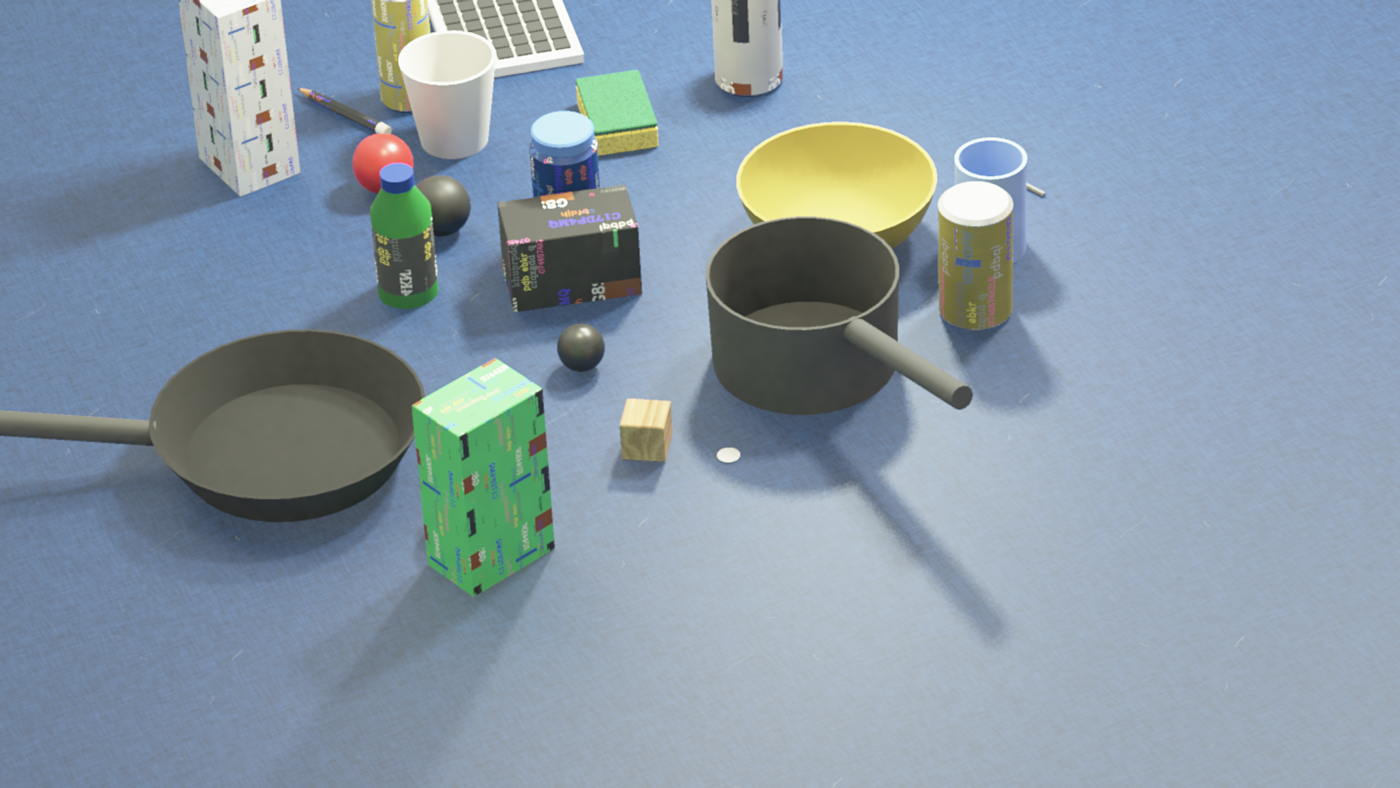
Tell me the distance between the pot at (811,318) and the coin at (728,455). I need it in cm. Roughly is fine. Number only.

21

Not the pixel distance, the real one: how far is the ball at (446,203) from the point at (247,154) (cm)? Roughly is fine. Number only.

21

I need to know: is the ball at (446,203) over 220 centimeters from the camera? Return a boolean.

True

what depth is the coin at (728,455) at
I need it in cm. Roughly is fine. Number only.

379

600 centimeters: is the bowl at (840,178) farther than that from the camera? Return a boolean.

False

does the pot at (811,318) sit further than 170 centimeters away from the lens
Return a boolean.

True

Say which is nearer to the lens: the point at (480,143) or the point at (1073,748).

point at (1073,748)

